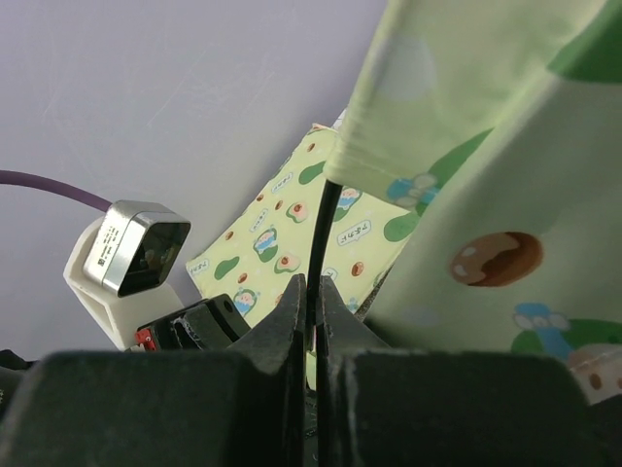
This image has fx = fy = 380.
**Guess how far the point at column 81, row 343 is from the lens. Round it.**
The depth of the point at column 81, row 343 is 61 cm.

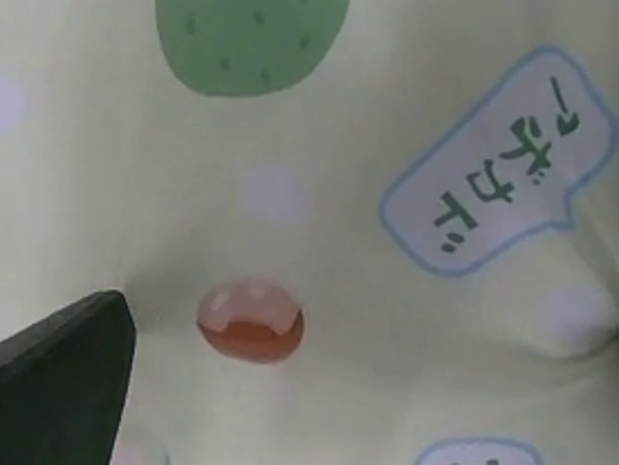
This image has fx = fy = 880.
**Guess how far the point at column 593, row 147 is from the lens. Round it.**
The depth of the point at column 593, row 147 is 13 cm.

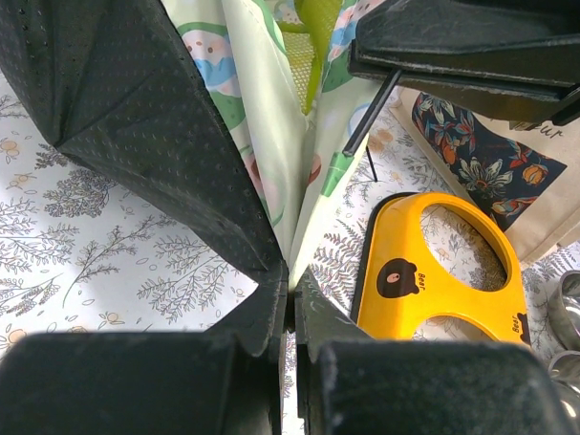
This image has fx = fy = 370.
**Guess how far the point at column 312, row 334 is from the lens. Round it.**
The depth of the point at column 312, row 334 is 8 cm.

